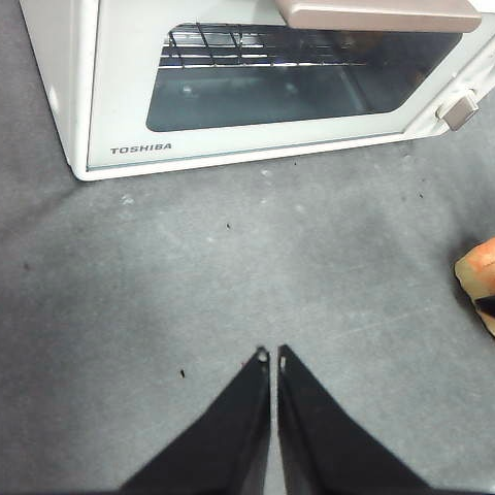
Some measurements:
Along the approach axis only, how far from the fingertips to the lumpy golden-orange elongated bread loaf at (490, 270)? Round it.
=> 28 centimeters
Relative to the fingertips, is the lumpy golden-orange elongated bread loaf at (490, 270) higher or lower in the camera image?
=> higher
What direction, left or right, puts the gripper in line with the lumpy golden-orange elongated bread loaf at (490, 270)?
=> right
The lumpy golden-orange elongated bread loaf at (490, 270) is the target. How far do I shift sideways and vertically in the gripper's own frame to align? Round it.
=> 19 centimeters to the right, then 9 centimeters down
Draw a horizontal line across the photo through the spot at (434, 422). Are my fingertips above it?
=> yes
